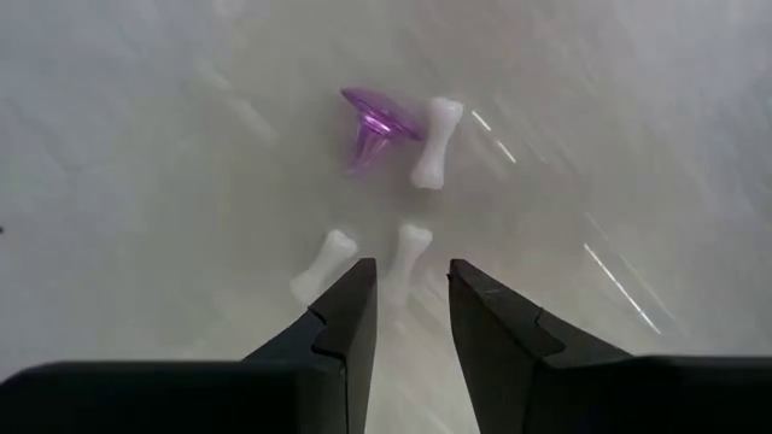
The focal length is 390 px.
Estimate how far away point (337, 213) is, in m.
0.116
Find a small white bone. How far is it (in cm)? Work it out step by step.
Location: (446, 109)
Opposite edges: (426, 187), (448, 99)
Span in the image = √((448 − 426)² + (187 − 99)²) = 91 px
True span ≈ 2.5 cm
Distance from the camera = focal length × true span ÷ span in the image = 390 × 2.5 ÷ 91 = 10.7 cm
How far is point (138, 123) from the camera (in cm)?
11.1
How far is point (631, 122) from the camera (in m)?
0.109
